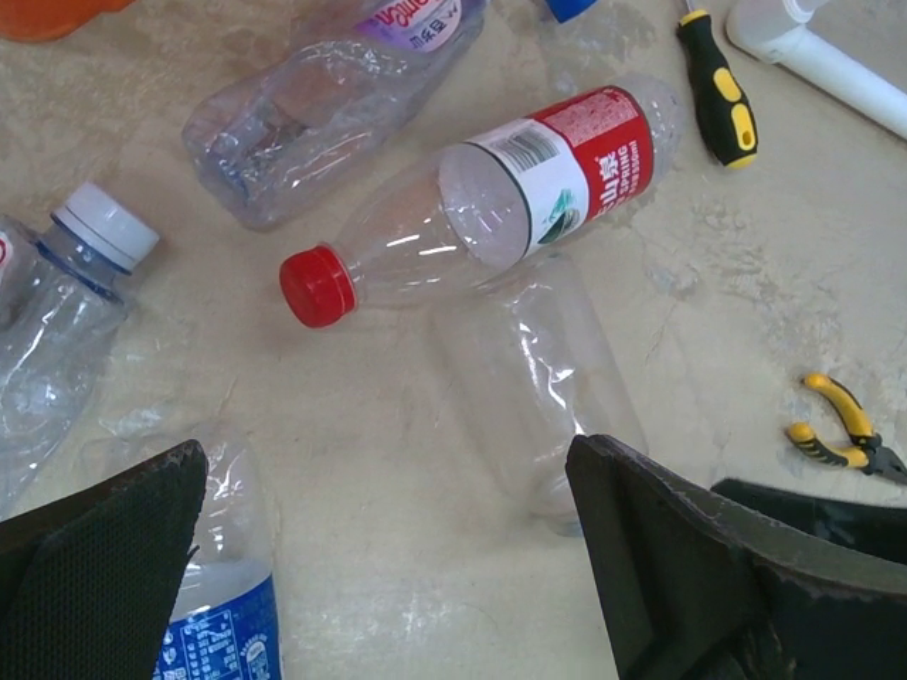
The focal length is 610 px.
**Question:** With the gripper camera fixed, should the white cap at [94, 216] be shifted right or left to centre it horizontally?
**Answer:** right

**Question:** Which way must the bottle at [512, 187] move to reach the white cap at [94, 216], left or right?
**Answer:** left

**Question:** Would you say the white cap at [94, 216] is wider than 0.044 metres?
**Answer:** nope

